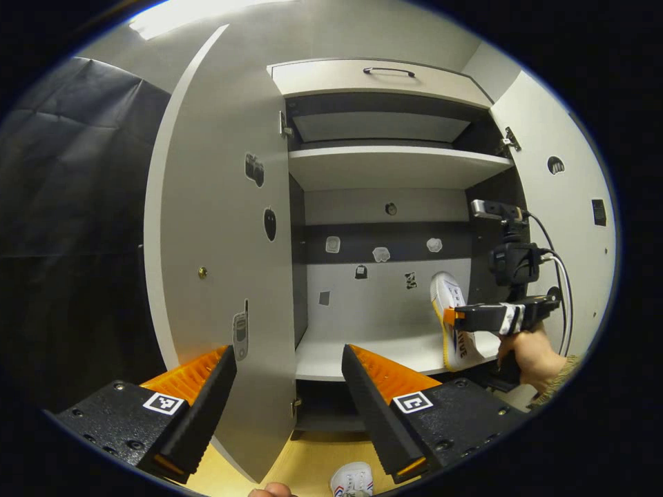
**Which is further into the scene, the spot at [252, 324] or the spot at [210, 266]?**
The spot at [252, 324].

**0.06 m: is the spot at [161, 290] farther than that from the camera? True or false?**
True.

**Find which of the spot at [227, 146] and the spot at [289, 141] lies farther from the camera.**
The spot at [289, 141].

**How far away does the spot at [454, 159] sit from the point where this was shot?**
~0.358 m.

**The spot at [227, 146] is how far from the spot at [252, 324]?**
~0.193 m.

